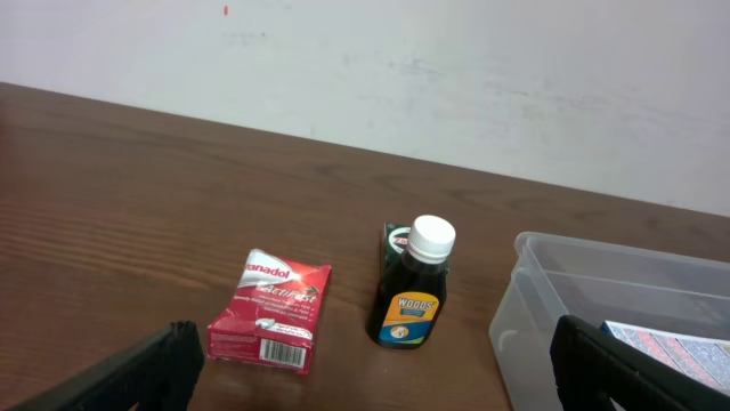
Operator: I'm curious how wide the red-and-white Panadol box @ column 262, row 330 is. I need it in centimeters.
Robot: 6 cm
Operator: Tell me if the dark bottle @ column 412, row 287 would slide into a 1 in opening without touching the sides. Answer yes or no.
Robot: No
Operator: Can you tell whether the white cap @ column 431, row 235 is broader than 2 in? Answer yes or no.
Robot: No
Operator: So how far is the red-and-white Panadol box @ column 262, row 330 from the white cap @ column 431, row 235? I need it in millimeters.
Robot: 128 mm
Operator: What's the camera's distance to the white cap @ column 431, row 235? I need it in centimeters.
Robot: 25 cm
